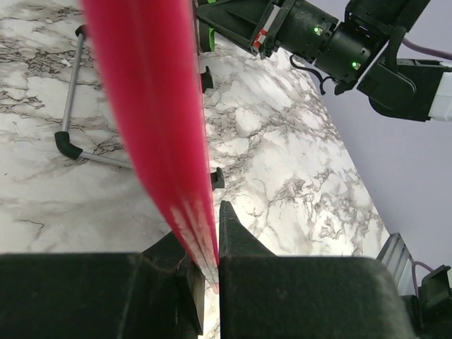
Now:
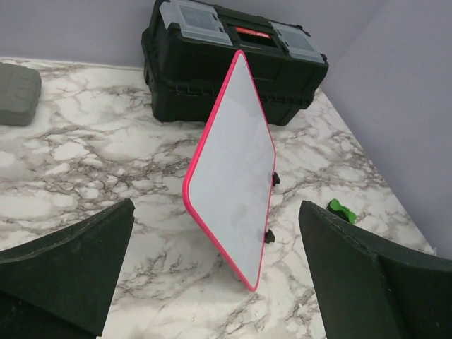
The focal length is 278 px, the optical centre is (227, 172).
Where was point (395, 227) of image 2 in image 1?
[352, 187]
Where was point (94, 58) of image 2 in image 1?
out of view
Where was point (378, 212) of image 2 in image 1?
[338, 169]
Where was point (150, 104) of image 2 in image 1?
out of view
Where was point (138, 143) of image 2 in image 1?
out of view
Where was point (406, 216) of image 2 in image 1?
[357, 174]
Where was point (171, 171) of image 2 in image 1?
[50, 68]
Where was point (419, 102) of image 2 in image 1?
hidden
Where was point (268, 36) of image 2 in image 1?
out of view
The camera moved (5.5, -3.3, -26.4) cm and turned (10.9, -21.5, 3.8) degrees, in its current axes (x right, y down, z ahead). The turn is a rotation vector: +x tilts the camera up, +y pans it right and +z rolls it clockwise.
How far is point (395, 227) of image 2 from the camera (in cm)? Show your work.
In image 1: (352, 187)
Lens distortion: small
With the camera's turn undone = (352, 187) rotated by (-10.9, 21.5, -3.8) degrees = (523, 240)
Shift in x = 523 - 395 = 128 px
Pixels from centre = 523 - 227 = 296 px
Depth = (focal length * move right - pixels from centre * move ahead) / shift = (278 * 5.5 - 296 * (-26.4)) / 128 = (1529 - (-7814.4)) / 128 = 9343.4 / 128 = 73.0 cm
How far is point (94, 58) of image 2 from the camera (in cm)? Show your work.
In image 1: out of view, so can't triangulate
Depth ≈ 65.9 cm
